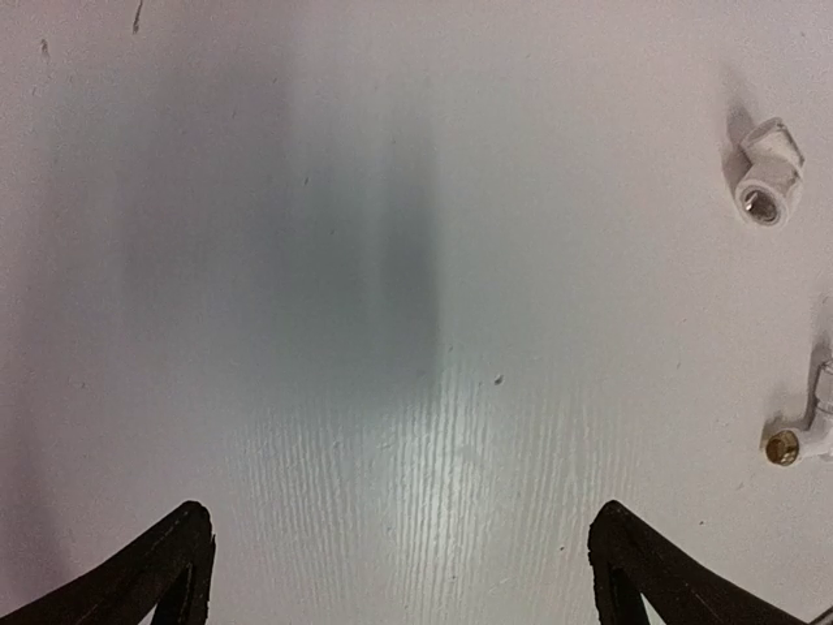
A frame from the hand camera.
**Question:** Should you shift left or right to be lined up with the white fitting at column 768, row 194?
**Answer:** Right.

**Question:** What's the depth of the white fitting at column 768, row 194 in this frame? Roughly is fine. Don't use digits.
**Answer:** Nineteen centimetres.

